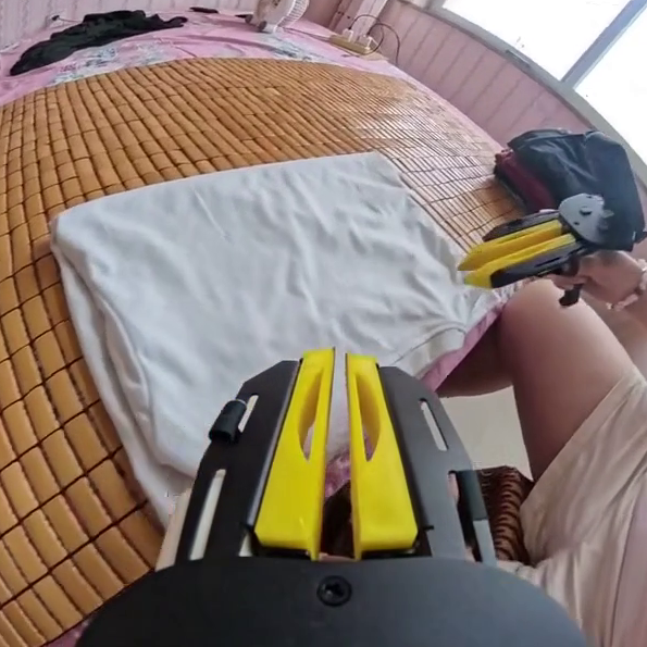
1. distance camera point 122,300
I need it in m. Leave out the unit.
0.257
2. Please determine how far apart point 433,577 and point 282,220 are. I need it in m. Leave out the unit.
0.386
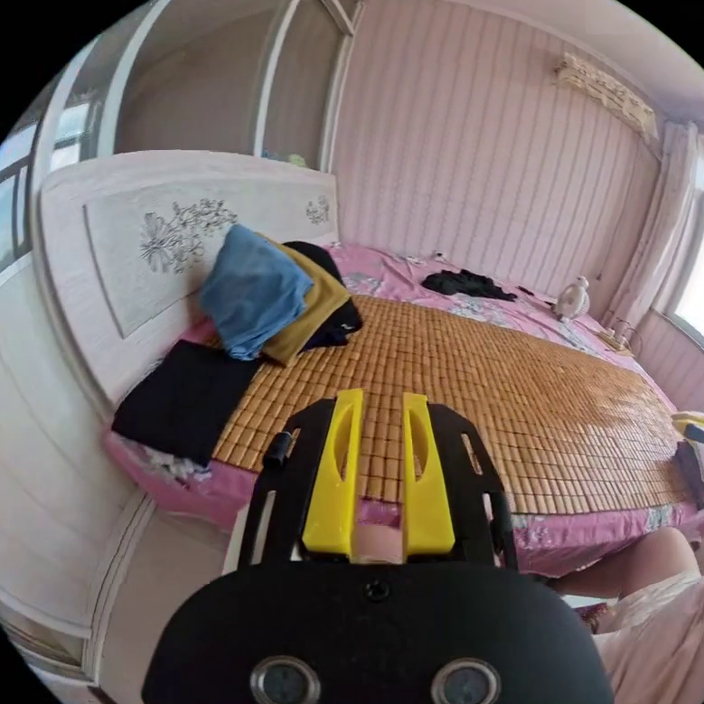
3. distance camera point 494,274
I need it in m. Leave out the unit.
2.023
4. Please determine how far apart point 311,387 and point 530,461 are. I need it in m. Leave out the unit.
0.551
